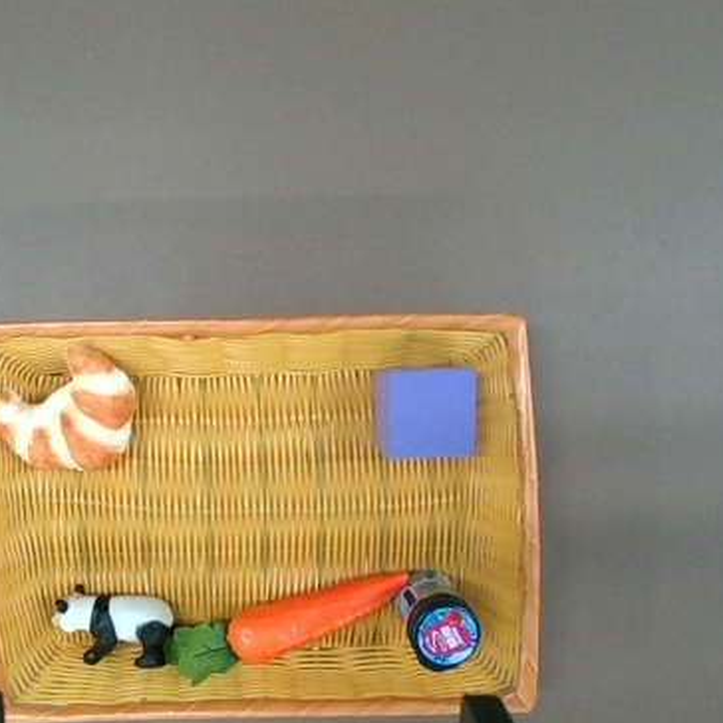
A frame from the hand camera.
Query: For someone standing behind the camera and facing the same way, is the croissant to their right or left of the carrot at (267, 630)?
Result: left
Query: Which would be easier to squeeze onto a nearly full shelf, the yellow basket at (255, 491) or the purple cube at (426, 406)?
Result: the purple cube
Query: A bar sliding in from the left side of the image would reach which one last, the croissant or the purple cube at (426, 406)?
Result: the purple cube
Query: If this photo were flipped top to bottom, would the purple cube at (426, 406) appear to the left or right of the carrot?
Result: right
